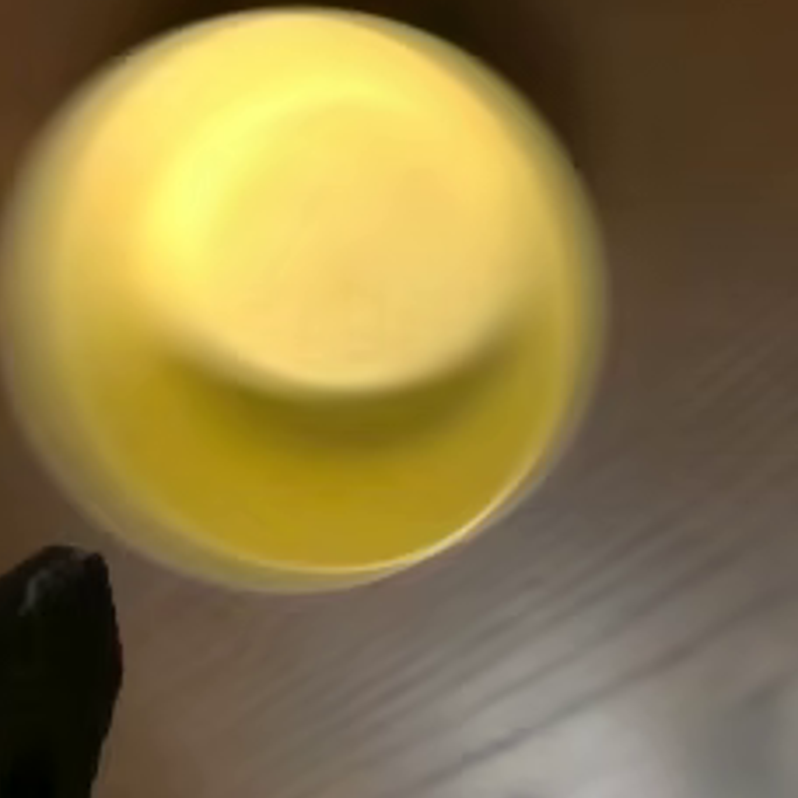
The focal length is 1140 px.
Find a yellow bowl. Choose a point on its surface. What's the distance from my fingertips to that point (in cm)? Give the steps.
Where the fingertips would meet: at (449, 650), depth ≈ 9.5 cm
Yellow bowl: at (302, 253), depth ≈ 28.1 cm
Ahead = object depth - fingertip depth = 28.1 - 9.5 = 18.6 cm
Right of the fingertips ≈ -3.7 cm
Down from the fingertips ≈ -3.0 cm
Straight-line distance = √(ahead² + right² + down²) = √(18.6² + (-3.7)² + (-3.0)²) = 19.2 cm
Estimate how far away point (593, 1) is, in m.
0.269
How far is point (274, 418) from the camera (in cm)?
28.2
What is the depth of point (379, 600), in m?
0.289
